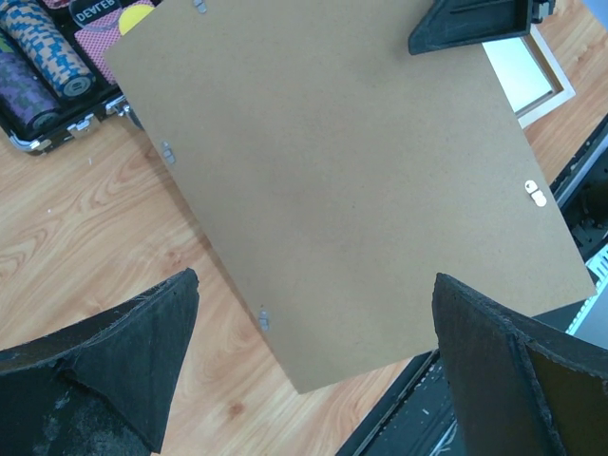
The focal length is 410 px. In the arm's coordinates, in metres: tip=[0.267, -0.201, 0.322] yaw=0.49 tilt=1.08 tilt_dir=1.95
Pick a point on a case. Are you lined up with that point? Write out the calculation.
Case: at (86, 109)
Where the gripper would land if lowered vertically: (257, 295)
Gap right in the picture ≈ -0.175 m
Gap up in the picture ≈ 0.176 m
Picture right, in the arm's axes = (cos(yaw), sin(yaw)) = (cos(0.49), sin(0.49)) = (0.882, 0.471)
Picture up, in the arm's axes = (-sin(yaw), cos(yaw)) = (-0.471, 0.882)
Move = gap right × picture right + gap up × picture up = -0.175 × (0.882, 0.471) + 0.176 × (-0.471, 0.882) = (-0.237, 0.073) m
New position = tip + move = (0.267, -0.201) + (-0.237, 0.073) = (0.030, -0.128) m
Length of the move = √((-0.237)² + 0.073²) = 0.248 m
Lined up (within 0.02 m)? 0.248 ≥ 0.02, so no
